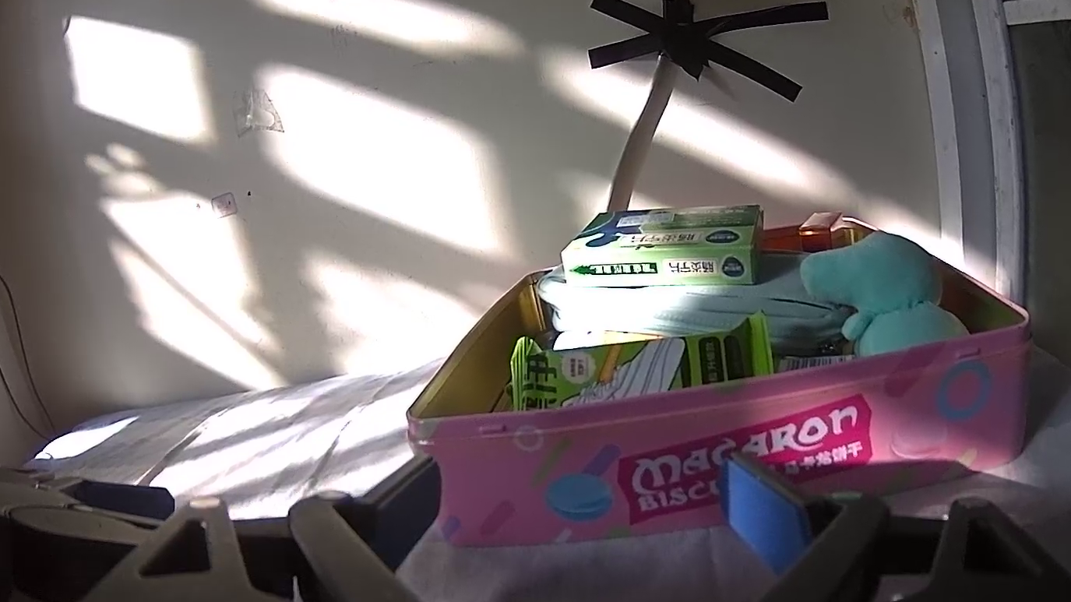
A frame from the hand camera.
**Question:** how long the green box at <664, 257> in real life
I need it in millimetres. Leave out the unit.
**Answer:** 130

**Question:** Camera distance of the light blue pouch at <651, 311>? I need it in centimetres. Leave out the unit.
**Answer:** 35.5

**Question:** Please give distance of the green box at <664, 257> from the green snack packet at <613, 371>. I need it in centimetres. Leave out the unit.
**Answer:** 10.4

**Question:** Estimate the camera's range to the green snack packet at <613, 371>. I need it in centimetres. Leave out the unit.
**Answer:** 28.6

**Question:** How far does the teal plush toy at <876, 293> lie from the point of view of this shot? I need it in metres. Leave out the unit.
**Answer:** 0.278

